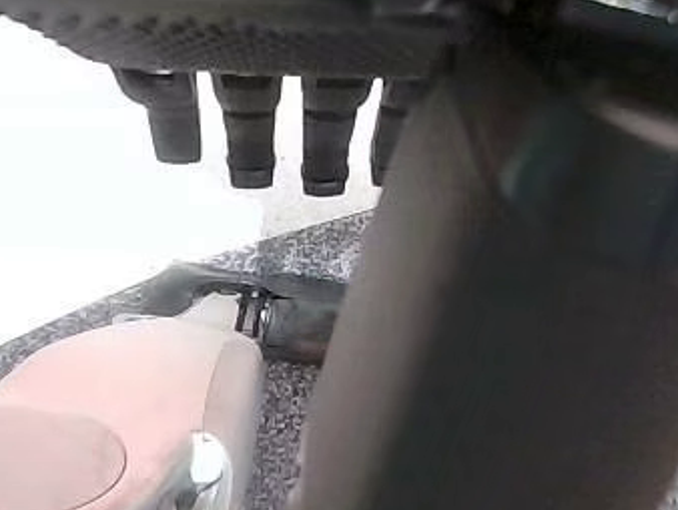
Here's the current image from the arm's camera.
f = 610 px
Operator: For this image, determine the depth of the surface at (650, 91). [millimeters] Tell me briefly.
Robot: The distance between the lens and the surface at (650, 91) is 63mm.
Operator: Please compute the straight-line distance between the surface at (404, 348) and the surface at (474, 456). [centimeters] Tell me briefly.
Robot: Straight-line distance, the surface at (404, 348) to the surface at (474, 456): 1.4cm.
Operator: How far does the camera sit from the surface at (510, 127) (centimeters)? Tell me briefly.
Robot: In this image, the depth of the surface at (510, 127) is roughly 6.5cm.
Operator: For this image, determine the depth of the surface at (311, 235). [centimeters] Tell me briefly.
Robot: From the lens, the surface at (311, 235) is about 52.0cm away.
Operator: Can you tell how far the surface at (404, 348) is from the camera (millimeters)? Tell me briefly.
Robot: The z-distance from the camera to the surface at (404, 348) is 73mm.
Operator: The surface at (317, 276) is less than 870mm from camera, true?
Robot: yes
